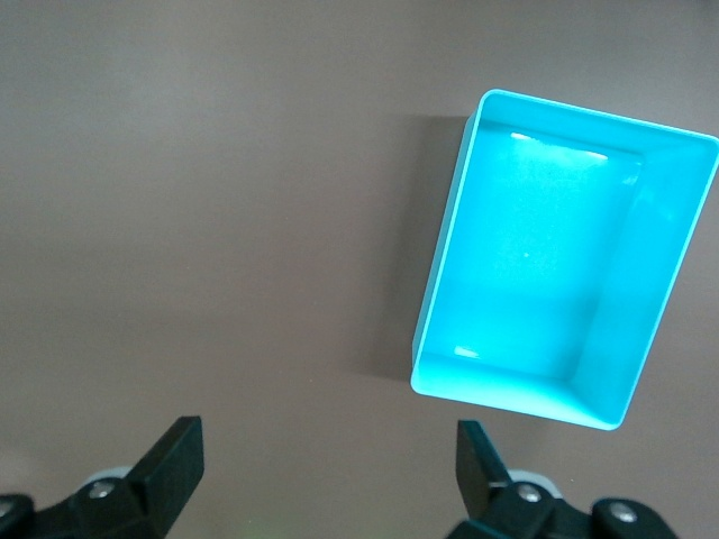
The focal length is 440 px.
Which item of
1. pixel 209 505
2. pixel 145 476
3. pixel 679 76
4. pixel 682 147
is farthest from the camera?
pixel 209 505

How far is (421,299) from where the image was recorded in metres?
0.56

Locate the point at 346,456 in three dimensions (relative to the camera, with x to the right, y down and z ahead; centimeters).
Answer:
(-2.2, 25.9, 60.6)

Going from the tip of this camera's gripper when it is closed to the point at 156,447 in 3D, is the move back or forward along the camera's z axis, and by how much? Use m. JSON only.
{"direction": "back", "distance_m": 0.038}

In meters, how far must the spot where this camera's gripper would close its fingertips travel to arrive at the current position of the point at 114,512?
0.08

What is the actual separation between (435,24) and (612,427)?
49.2 centimetres

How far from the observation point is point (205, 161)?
0.52 meters

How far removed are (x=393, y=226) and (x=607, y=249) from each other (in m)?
0.27

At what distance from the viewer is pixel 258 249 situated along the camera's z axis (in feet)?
1.79

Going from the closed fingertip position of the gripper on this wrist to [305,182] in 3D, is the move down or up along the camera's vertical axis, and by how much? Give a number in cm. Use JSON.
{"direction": "up", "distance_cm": 16.7}

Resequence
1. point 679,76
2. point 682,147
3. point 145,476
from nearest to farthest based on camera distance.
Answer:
1. point 145,476
2. point 682,147
3. point 679,76

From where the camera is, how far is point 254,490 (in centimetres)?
62.2

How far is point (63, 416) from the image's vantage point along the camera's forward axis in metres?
0.60

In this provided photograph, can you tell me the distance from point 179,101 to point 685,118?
59.4 centimetres

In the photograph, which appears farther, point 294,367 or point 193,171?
point 294,367

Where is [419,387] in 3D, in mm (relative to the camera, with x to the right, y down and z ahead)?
(62, 126, 469)

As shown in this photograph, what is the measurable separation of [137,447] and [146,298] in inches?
8.80

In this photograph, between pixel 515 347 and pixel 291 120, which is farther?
pixel 515 347

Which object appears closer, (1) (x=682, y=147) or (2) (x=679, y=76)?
(1) (x=682, y=147)

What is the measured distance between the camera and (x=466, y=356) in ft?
1.88

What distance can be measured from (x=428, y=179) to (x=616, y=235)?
24.4 centimetres

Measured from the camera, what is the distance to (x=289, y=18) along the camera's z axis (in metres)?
0.49

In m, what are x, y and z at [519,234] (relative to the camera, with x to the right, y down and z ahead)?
(0.195, -0.046, 0.537)

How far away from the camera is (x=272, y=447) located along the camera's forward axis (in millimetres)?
606

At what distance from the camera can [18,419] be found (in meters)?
0.60

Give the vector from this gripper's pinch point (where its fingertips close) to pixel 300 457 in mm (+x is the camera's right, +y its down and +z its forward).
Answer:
(-76, 202, 445)

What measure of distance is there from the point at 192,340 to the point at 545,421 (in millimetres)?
487
